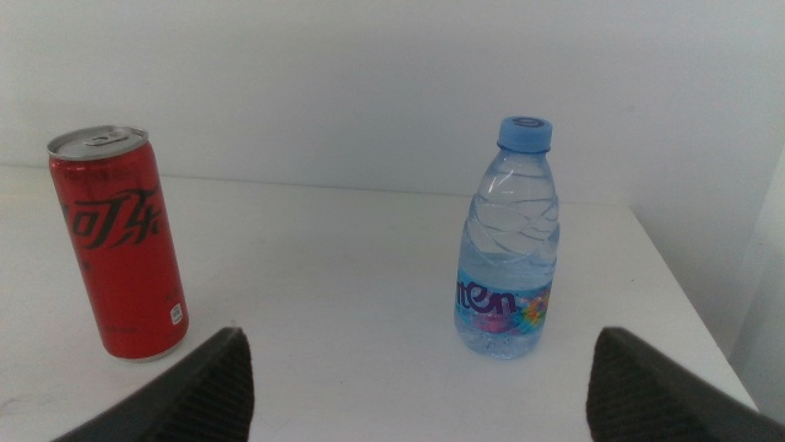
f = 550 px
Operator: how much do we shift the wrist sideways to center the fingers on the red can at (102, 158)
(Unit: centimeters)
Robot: Left by 16.6 cm
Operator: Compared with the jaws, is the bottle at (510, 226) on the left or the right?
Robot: Right
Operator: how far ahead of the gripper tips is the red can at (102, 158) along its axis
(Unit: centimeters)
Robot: Approx. 19.6 cm
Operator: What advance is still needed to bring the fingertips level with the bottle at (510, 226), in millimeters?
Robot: Approx. 223 mm
